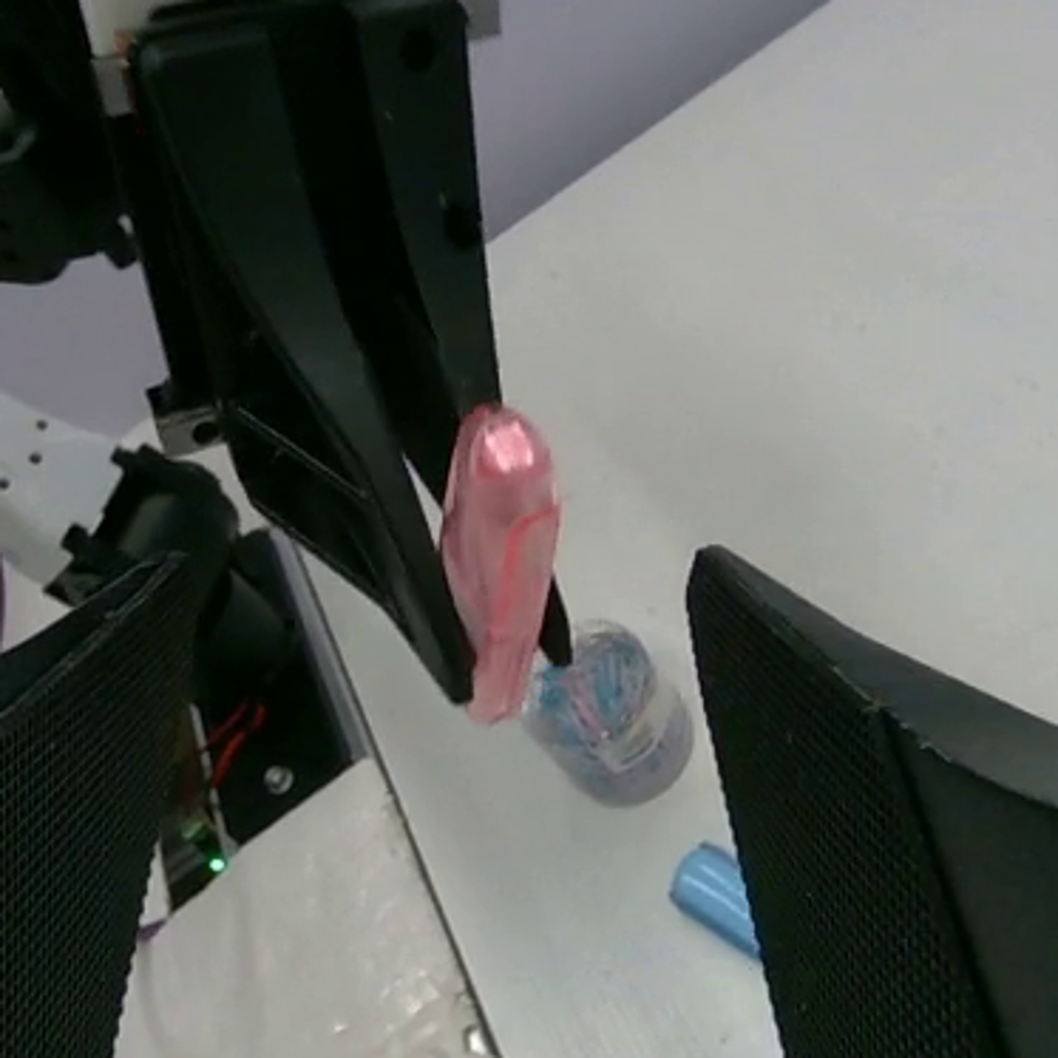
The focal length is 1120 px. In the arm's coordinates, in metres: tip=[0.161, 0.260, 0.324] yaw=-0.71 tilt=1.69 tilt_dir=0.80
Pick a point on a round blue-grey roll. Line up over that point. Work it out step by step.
Round blue-grey roll: pixel (719, 894)
Spot straight below the gripper: below the image
Gap right in the image ≈ -0.053 m
Gap up in the image ≈ 0.083 m
Image right, in the arm's axes = (cos(yaw), sin(yaw)) = (cos(-0.71), sin(-0.71)) = (0.758, -0.652)
Image up, in the arm's axes = (-sin(yaw), cos(yaw)) = (0.652, 0.758)
Move = gap right × image right + gap up × image up = -0.053 × (0.758, -0.652) + 0.083 × (0.652, 0.758) = (0.014, 0.097) m
Target = tip + move = (0.161, 0.260) + (0.014, 0.097) = (0.175, 0.357) m
Distance to move = √(0.014² + 0.097²) = 0.098 m
Already lined up (within 0.02 m)? 0.098 ≥ 0.02, so no
